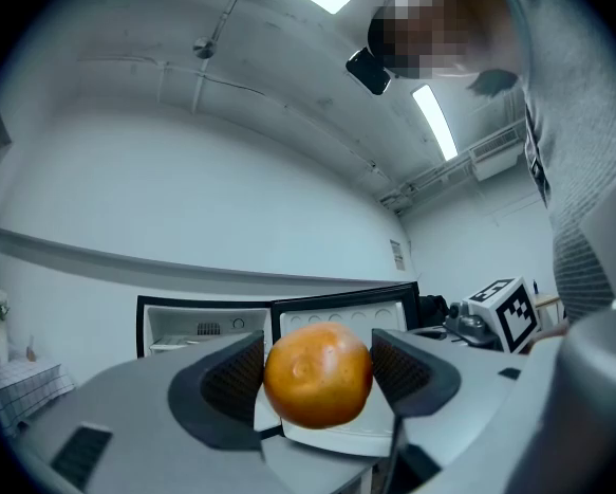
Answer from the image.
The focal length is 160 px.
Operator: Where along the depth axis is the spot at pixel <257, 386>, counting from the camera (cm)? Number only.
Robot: 9.1
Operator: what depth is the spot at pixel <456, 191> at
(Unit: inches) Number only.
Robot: 91.1
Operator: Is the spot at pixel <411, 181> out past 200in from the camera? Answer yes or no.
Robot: no
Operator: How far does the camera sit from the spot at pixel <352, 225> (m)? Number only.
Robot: 2.059
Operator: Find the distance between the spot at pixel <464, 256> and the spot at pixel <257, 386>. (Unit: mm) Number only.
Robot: 3396
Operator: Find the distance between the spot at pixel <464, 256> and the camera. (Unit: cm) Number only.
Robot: 207.3
